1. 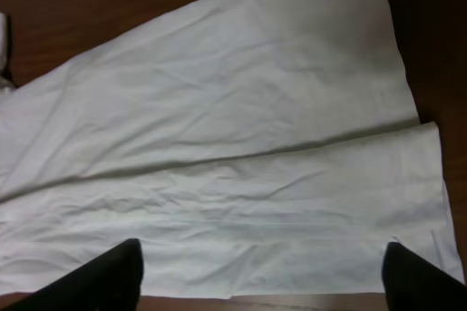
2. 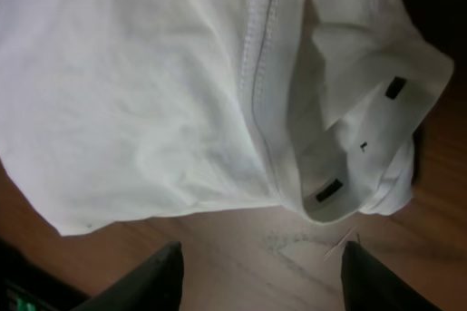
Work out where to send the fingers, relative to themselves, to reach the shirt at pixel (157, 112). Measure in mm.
49 mm to the left, then 33 mm up, then 60 mm forward
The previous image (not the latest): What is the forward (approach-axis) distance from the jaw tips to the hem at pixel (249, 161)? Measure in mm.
169 mm
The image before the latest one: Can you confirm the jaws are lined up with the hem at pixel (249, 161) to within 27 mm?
no
